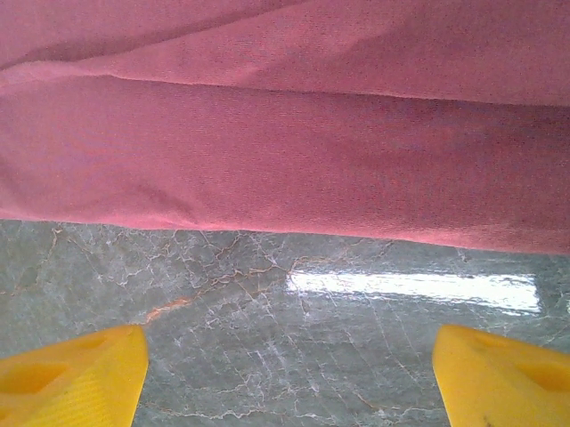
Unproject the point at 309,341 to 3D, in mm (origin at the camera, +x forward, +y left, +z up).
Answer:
(175, -10, -66)

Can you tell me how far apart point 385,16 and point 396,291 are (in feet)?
0.335

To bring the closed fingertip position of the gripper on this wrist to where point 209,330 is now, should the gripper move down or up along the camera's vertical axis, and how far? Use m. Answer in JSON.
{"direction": "down", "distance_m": 0.038}

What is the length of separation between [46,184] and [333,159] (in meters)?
0.219

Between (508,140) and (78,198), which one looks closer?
(508,140)

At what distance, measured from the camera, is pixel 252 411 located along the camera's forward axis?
218 mm

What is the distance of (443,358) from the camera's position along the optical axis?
3.51 inches

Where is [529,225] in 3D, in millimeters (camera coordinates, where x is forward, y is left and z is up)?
(112, -78, -5)

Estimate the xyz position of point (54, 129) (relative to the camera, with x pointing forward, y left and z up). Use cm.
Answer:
(22.2, 15.1, 5.2)

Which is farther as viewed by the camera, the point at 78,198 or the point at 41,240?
the point at 41,240

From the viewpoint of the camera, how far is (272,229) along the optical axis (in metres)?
0.162

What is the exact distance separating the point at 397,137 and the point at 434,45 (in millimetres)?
31

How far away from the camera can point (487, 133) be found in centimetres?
11.0

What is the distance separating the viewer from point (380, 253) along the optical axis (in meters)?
0.141

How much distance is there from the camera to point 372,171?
0.432 feet

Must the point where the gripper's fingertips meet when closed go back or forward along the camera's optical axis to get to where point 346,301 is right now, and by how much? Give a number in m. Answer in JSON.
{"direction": "forward", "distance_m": 0.063}

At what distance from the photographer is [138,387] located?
0.091 metres

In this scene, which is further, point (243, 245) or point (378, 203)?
point (243, 245)

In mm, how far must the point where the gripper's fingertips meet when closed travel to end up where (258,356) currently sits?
116

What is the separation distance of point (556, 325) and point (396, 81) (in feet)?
0.327

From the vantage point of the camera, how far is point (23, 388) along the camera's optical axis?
71 mm

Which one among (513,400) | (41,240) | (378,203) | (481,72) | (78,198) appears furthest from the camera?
(41,240)

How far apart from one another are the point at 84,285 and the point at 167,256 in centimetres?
11.2

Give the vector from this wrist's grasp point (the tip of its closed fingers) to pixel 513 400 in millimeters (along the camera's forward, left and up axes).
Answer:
(-31, -40, 1)

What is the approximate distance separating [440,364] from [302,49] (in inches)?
4.46

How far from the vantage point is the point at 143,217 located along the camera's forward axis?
0.206 meters

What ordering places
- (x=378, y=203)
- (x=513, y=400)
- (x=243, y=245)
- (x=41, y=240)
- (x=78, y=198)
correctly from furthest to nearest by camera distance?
(x=41, y=240), (x=78, y=198), (x=243, y=245), (x=378, y=203), (x=513, y=400)
